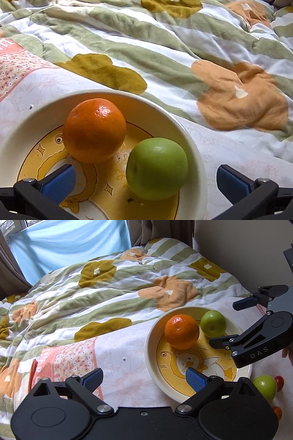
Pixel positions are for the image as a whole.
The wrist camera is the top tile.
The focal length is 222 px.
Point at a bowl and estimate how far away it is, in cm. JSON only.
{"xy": [196, 157], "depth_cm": 18.6}
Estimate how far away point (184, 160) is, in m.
0.173
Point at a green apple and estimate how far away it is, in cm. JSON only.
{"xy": [156, 168], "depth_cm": 16.4}
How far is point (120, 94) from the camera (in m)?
0.230
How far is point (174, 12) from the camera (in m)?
0.717
